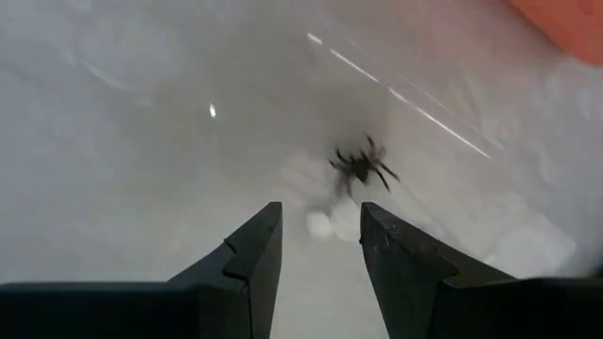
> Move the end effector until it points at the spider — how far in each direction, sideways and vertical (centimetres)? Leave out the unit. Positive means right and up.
[1.5, 0.6]
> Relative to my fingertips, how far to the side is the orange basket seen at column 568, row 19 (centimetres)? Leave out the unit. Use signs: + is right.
8.9
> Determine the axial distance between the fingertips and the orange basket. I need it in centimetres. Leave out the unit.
2.9
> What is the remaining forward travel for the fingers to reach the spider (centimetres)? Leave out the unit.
3.9
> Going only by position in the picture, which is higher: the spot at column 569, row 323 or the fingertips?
the fingertips
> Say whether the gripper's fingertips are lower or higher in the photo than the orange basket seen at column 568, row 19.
lower
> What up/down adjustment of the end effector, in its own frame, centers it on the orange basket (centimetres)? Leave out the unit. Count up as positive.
6.8
